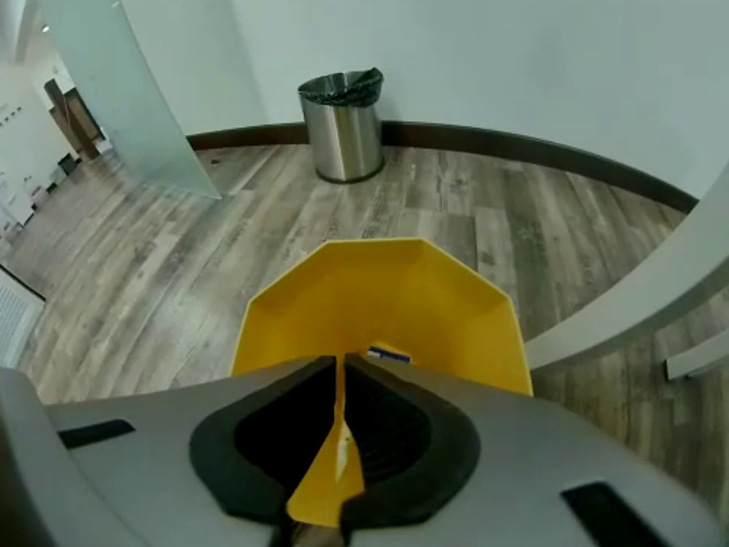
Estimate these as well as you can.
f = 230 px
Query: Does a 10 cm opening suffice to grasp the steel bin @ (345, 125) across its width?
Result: no
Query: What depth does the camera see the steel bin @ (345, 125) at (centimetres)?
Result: 59.5 cm
